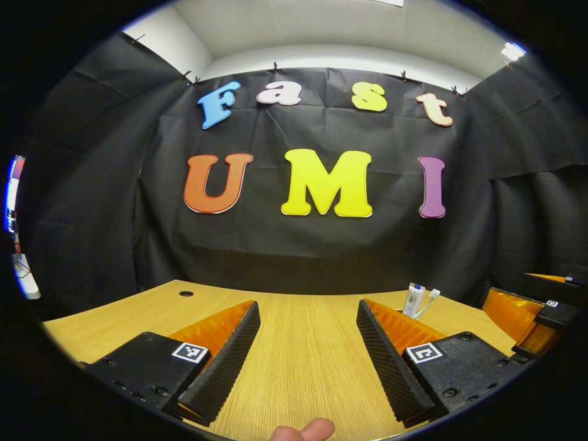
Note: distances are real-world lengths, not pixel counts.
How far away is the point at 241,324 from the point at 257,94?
3.097 ft

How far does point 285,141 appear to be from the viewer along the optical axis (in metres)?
0.689

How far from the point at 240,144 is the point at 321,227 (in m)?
0.464

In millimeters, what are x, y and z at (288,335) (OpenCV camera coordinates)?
(-18, 277, 365)

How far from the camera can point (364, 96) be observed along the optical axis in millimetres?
706

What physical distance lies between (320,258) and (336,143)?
474 mm

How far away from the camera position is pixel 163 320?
1.094 feet

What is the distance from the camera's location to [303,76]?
2.364 ft

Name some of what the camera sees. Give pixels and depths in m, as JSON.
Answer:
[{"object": "toothpaste", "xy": [413, 299], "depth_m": 0.294}]

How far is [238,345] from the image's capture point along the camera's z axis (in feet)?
0.326

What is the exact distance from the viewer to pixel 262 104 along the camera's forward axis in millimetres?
710

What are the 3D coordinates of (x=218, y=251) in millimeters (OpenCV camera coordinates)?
(-268, 122, 665)

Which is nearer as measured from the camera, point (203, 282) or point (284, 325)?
point (284, 325)

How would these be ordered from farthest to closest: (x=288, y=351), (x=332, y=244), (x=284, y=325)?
(x=332, y=244), (x=284, y=325), (x=288, y=351)

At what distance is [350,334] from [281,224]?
0.434m

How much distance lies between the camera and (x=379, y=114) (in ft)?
2.296

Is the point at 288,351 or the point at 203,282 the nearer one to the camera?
the point at 288,351

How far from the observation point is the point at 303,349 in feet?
0.999
